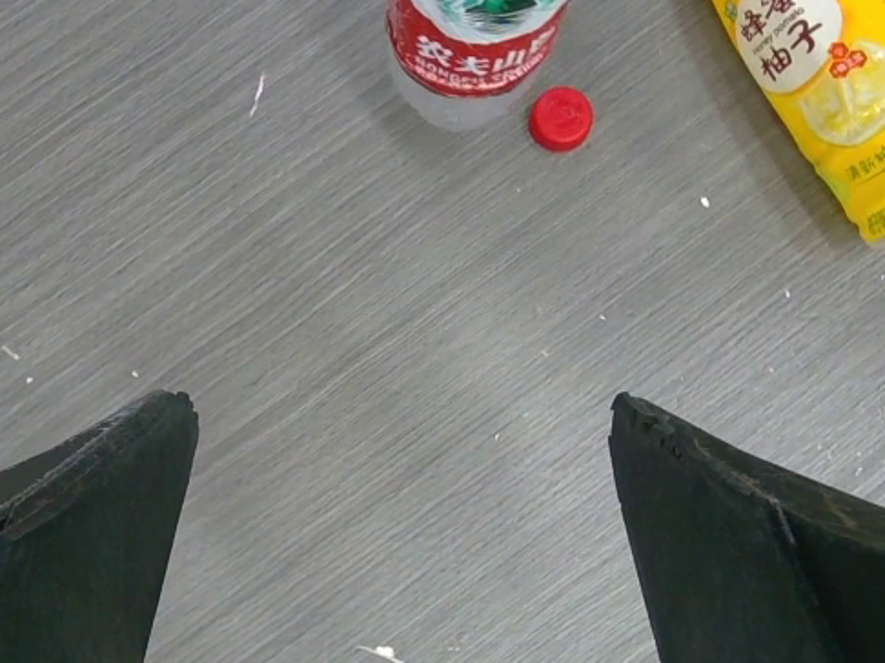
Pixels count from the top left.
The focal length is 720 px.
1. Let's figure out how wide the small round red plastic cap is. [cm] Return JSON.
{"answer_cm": 3.1}
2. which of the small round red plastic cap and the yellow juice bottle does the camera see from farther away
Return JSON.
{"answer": "small round red plastic cap"}
